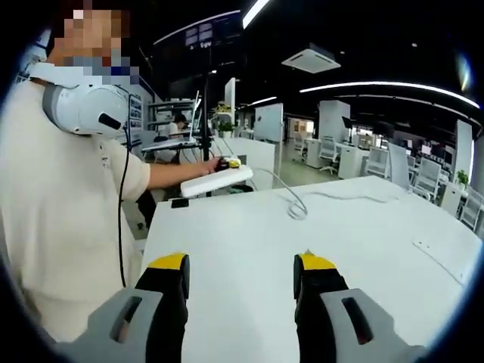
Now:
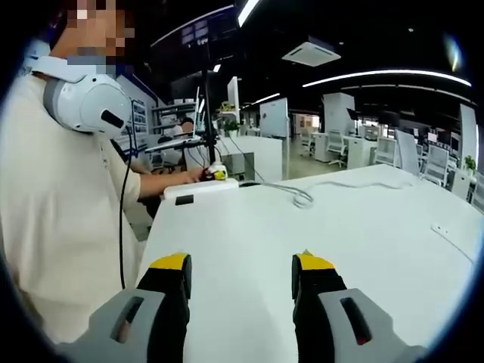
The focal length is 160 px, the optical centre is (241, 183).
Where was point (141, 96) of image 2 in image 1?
[138, 91]
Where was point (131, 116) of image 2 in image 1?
[128, 112]
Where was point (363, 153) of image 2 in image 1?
[355, 162]
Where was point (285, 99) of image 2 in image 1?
[281, 104]
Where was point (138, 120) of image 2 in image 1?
[133, 115]
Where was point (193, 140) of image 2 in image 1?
[190, 143]
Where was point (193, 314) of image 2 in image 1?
[191, 314]
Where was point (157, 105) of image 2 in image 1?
[154, 101]
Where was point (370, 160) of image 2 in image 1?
[362, 169]
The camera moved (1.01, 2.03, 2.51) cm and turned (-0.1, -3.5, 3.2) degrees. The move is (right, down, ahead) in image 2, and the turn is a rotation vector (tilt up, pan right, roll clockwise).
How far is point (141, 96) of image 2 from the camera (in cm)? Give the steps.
Same point in image 1: (138, 91)
Lens distortion: too large to triangulate
Estimated depth ≈ 286.8 cm
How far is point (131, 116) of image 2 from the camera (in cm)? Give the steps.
Same point in image 1: (128, 112)
Lens distortion: too large to triangulate
Estimated depth ≈ 244.0 cm
